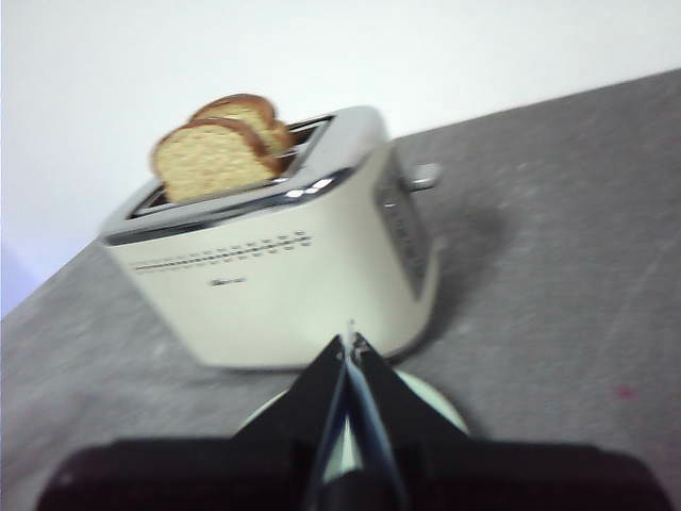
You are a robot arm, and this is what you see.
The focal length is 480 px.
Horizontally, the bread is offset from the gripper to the left.
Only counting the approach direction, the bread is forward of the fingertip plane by 24 cm.
